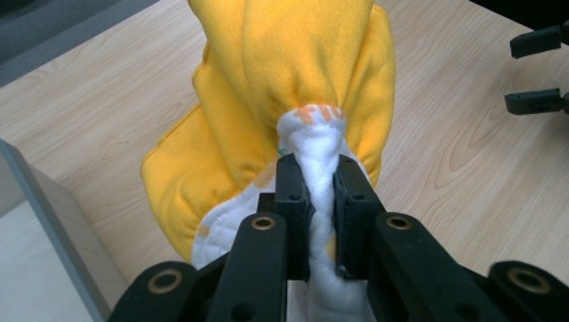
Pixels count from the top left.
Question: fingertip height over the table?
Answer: 170 mm

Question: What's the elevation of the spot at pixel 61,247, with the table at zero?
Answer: 90 mm

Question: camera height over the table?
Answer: 274 mm

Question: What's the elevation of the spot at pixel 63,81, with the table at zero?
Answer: 0 mm

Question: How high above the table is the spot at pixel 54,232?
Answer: 90 mm

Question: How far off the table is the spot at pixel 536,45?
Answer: 53 mm

